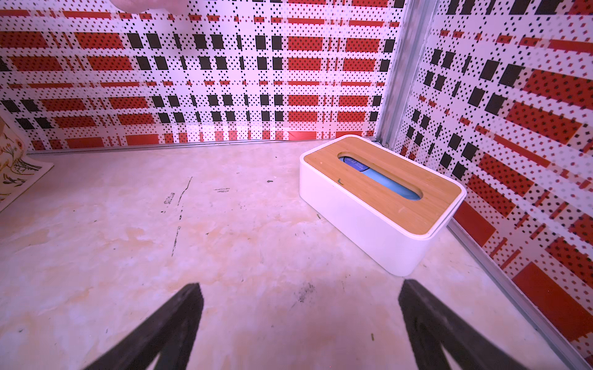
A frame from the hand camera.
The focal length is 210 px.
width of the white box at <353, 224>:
17.9 centimeters
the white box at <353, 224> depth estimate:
24.0 centimeters
